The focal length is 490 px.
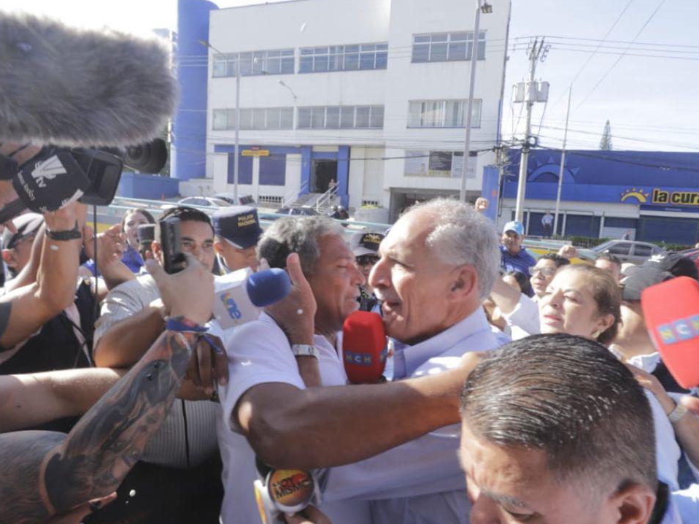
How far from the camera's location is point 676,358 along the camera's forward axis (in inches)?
42.8

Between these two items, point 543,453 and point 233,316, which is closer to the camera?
point 543,453

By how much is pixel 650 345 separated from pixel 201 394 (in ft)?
8.01

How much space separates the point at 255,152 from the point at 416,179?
1166 cm

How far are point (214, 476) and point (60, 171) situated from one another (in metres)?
1.61

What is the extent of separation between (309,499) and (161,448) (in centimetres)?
111

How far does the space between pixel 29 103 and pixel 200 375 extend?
0.91m

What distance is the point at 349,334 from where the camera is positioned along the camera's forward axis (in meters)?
1.51

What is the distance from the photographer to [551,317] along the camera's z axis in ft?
8.46

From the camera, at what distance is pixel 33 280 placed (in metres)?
2.55

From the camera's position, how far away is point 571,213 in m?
30.8

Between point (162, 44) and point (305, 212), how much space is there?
22.7 metres

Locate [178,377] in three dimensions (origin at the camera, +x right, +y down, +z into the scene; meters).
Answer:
(-0.50, 0.34, 1.42)

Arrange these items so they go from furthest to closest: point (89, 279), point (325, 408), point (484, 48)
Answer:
1. point (484, 48)
2. point (89, 279)
3. point (325, 408)

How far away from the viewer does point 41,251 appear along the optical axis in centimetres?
224

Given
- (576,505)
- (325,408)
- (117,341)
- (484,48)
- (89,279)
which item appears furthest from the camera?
(484,48)

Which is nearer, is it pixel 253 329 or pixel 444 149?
pixel 253 329

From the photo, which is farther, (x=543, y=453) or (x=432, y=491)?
(x=432, y=491)

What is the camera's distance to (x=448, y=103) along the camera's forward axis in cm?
2960

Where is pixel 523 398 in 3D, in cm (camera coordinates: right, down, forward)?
(33, 26, 93)

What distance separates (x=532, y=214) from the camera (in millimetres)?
31177

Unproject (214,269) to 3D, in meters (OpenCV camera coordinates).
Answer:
(-1.13, 0.06, 4.10)

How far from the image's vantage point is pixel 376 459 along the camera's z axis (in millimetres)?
1399
